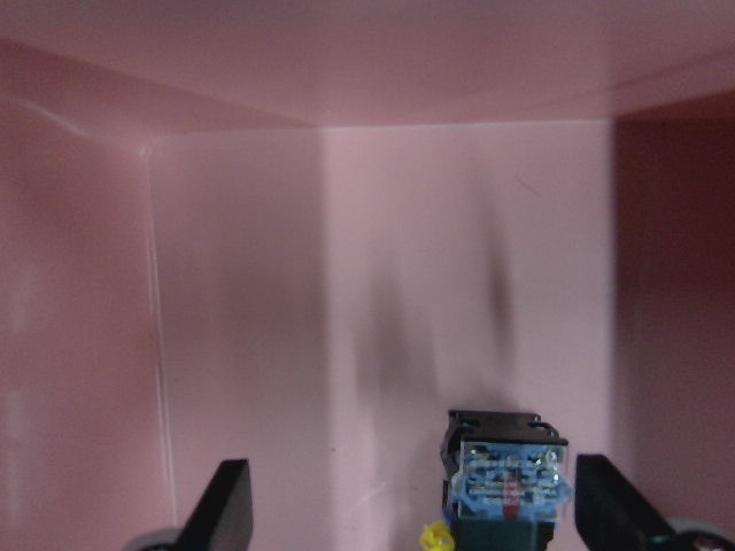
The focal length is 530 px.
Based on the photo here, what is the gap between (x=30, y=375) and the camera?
125mm

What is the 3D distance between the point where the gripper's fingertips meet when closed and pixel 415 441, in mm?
28

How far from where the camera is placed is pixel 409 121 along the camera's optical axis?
0.17 m

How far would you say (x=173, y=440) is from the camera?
0.616ft

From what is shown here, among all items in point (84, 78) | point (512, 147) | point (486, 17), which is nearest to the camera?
point (486, 17)

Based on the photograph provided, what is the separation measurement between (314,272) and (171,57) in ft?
0.28

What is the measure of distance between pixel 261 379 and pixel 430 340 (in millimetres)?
60

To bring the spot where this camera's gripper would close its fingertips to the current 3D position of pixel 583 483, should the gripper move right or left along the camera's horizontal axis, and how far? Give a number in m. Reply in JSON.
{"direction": "right", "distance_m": 0.044}

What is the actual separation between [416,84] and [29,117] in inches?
3.68

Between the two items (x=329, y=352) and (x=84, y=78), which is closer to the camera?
(x=84, y=78)

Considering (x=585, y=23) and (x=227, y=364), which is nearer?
(x=585, y=23)

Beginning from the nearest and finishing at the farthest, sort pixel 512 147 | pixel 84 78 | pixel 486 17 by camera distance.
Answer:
pixel 486 17, pixel 84 78, pixel 512 147

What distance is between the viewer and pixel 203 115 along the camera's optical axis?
0.520ft

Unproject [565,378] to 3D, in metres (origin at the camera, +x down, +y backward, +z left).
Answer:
(0.035, -0.186, -0.068)

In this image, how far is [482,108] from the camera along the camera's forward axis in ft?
0.53

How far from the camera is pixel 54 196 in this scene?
0.14 m

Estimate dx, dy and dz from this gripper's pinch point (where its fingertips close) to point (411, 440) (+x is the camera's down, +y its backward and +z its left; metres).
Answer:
(0.000, -0.028, -0.003)

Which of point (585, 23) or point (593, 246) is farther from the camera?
point (593, 246)

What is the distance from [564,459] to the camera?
0.524 feet

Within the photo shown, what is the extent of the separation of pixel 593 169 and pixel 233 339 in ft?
0.44

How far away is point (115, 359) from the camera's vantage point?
0.16 meters

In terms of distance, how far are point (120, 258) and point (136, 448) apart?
0.06 metres

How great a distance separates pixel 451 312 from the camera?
0.18m

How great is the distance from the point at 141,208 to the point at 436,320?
4.17 inches

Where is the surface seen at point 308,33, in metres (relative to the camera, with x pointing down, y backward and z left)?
(-0.047, -0.103, 0.012)

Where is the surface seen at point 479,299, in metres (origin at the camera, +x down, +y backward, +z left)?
(0.008, -0.183, -0.038)

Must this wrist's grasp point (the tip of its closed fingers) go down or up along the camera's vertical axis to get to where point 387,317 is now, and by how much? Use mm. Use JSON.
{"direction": "up", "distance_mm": 44}
